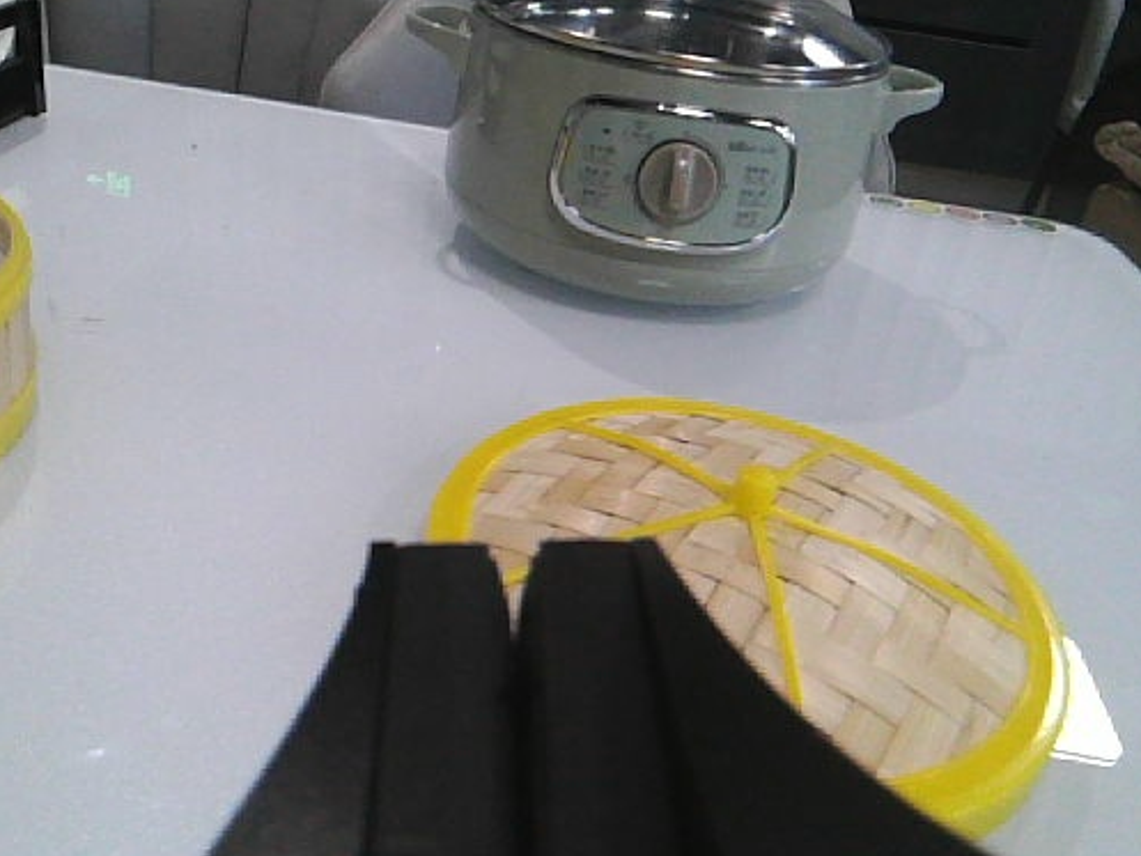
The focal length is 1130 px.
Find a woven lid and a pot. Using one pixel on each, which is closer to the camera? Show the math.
Woven lid: at (855, 581), depth ~ 36.9 cm
Pot: at (671, 118), depth ~ 54.7 cm
Compare the depths: 36.9 < 54.7
Closer to the camera: woven lid
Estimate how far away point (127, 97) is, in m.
0.851
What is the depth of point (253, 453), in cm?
45.3
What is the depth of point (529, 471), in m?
0.422
